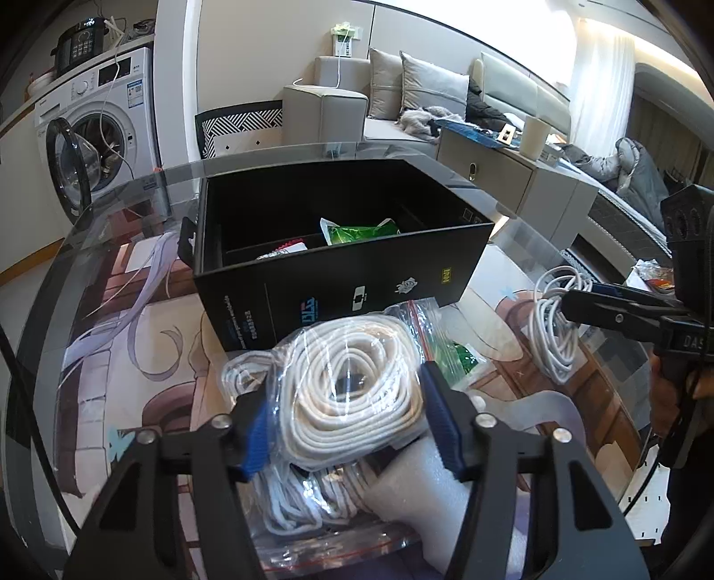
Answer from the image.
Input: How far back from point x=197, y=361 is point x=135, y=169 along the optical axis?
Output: 24.0 inches
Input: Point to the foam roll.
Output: x=415, y=482
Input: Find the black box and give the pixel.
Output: x=339, y=277
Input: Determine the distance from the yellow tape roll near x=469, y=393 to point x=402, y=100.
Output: This image doesn't seem to have a yellow tape roll in it.
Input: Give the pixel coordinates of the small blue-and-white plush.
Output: This photo doesn't show any small blue-and-white plush.
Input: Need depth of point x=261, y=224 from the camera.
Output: 8.4 inches
